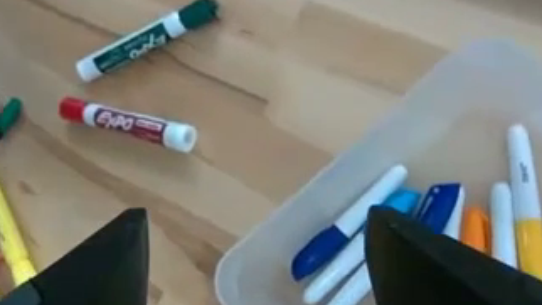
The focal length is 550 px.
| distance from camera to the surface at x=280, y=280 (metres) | 0.335 |
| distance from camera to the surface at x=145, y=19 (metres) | 0.421 |
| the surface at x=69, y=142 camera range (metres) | 0.417 |
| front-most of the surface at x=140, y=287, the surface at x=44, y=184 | surface at x=140, y=287 |
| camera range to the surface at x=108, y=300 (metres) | 0.075 |
